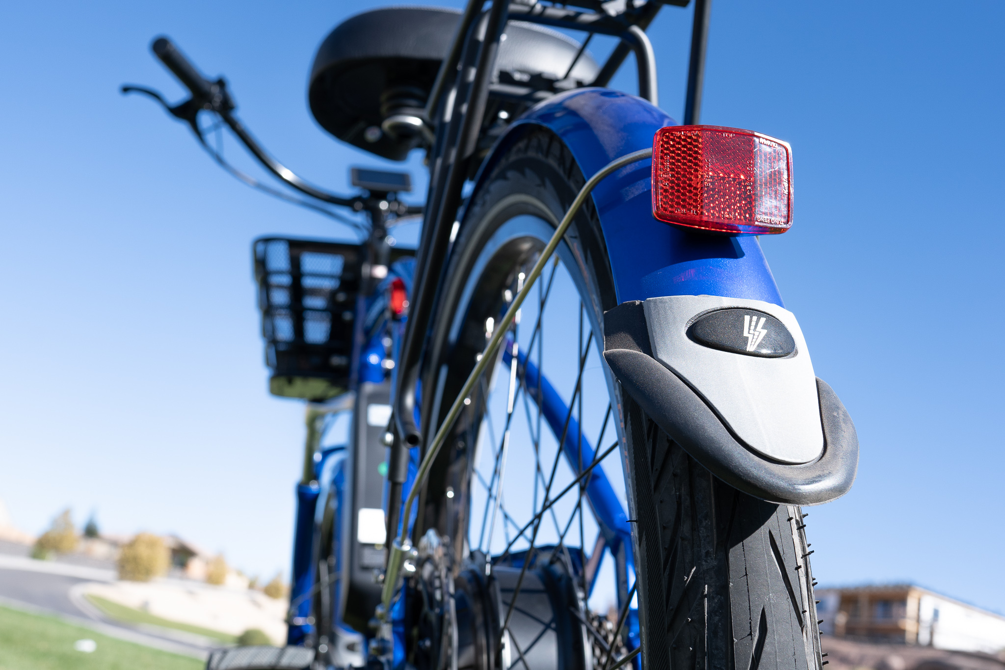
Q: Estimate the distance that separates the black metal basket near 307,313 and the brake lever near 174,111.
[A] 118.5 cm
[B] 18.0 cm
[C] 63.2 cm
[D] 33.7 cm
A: D
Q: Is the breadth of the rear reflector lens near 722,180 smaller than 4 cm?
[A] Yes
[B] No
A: B
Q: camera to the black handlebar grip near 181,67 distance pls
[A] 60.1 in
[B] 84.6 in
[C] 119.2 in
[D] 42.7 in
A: A
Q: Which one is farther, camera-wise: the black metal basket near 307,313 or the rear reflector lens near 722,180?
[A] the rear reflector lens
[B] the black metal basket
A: B
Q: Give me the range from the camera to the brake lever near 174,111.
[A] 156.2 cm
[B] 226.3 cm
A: A
